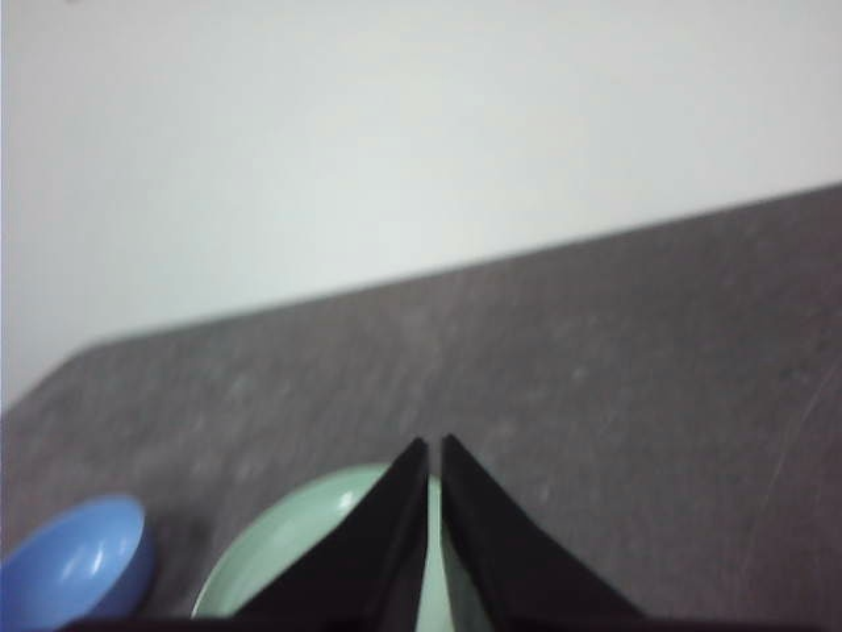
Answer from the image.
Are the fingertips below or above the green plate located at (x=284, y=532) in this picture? above
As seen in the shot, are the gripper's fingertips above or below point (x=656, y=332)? below
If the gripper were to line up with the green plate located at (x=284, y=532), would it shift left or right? left
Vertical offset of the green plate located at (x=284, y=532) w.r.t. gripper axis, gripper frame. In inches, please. down 10 in
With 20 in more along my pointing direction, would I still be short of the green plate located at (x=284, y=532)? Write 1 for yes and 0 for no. 0
